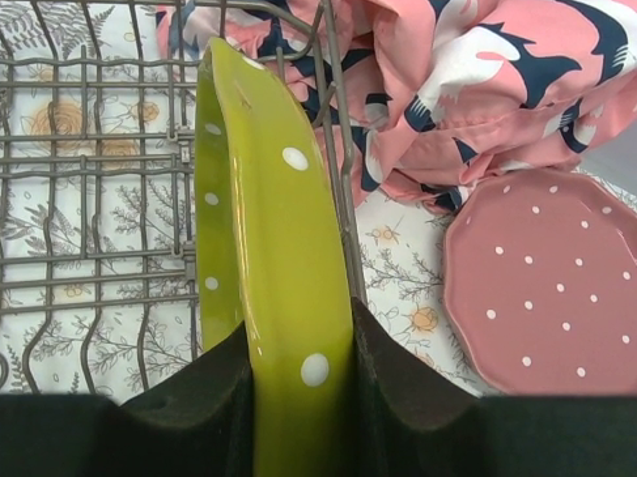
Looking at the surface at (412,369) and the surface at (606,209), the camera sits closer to the surface at (412,369).
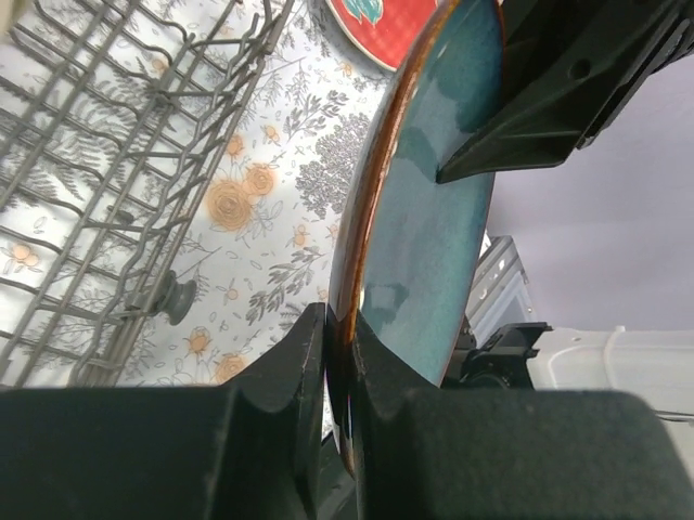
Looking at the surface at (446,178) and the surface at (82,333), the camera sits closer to the surface at (446,178).
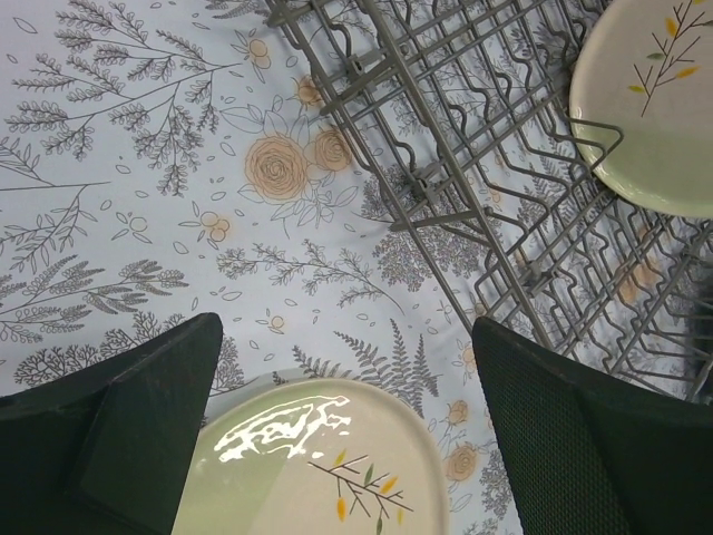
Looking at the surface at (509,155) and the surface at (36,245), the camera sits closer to the surface at (36,245).
